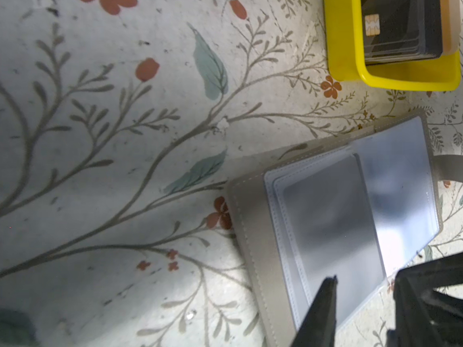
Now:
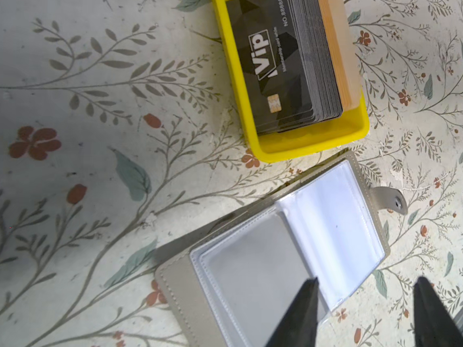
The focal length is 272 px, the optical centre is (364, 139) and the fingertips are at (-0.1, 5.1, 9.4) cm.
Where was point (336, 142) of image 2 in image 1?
[427, 86]
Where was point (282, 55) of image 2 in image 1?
out of view
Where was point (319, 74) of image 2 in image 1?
[427, 2]
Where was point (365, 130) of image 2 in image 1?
[455, 83]
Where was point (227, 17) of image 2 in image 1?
out of view
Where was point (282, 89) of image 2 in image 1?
[386, 10]
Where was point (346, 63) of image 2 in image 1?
[451, 0]
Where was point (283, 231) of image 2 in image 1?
[356, 176]
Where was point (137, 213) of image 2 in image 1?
[209, 114]
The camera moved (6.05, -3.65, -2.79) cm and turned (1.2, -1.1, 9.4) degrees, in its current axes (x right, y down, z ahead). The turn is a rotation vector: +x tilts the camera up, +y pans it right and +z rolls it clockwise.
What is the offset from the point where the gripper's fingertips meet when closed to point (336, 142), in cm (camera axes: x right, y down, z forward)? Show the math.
Same point in image 1: (427, 86)
Lens distortion: small
With the camera's turn undone = (427, 86) rotated by (-1.2, 1.1, -9.4) degrees = (423, 82)
Shift in x = 423 − 336 = 87 px
Pixels from centre = 423 − 364 = 59 px
Depth = (focal length × move right − pixels from centre × move ahead) / shift = (272 × 6.05 − 59 × (-2.79)) / 87 = (1645.6 − (-164.61)) / 87 = 1810.21 / 87 = 20.8 cm
Right of the camera = (x − centre x) × depth / focal length = (336 − 364) × 20.8 / 272 = -2.1 cm
Down from the camera = (y − centre y) × depth / focal length = (142 − 139) × 20.8 / 272 = 0.2 cm
Offset = (right, down, depth) − fingertips = (-2.1, 0.2, 20.8) − (-0.1, 5.1, 9.4) = (-2.0, -4.9, 11.4) cm
Between the fingers? no
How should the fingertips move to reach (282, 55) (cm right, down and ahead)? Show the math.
Same point in image 1: out of view, so can't triangulate
Depth by eye ≈ 18.6 cm
Right of the camera ≈ -5.6 cm
Down from the camera ≈ -5.4 cm
Offset = (right, down, depth) − fingertips = (-5.6, -5.4, 18.6) − (-0.1, 5.1, 9.4) = (-5.5, -10.5, 9.2) cm
Between the fingers? no
